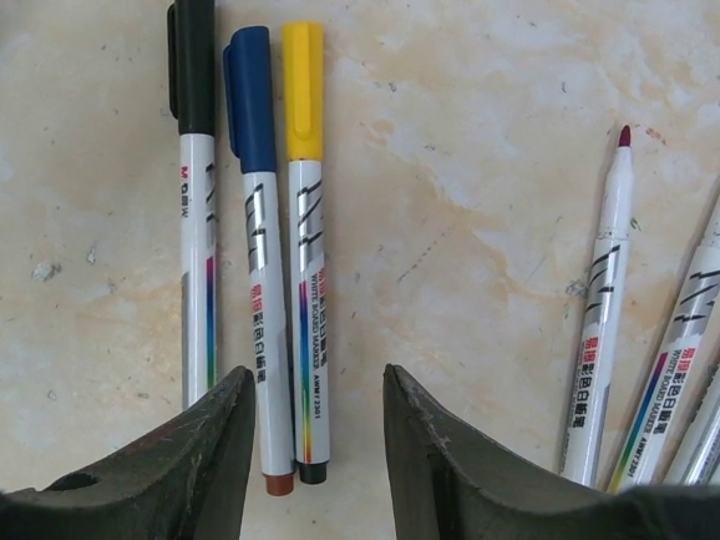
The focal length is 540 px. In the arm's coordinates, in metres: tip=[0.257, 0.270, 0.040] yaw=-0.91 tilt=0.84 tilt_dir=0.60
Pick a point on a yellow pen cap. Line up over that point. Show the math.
Yellow pen cap: pixel (302, 34)
Spot straight below the gripper: (317, 369)
Gap right in the image ~ -0.005 m
Gap up in the image ~ 0.098 m
Image right, in the arm's axes = (cos(yaw), sin(yaw)) = (cos(-0.91), sin(-0.91)) = (0.614, -0.790)
Image up, in the arm's axes = (-sin(yaw), cos(yaw)) = (0.790, 0.614)
Move = gap right * image right + gap up * image up = -0.005 * (0.614, -0.790) + 0.098 * (0.790, 0.614) = (0.074, 0.064) m
Goal = tip + move = (0.257, 0.270) + (0.074, 0.064) = (0.331, 0.334) m
Distance to move = sqrt(0.074**2 + 0.064**2) = 0.098 m
Lined up already (within 0.02 m)? 0.098 >= 0.02, so no
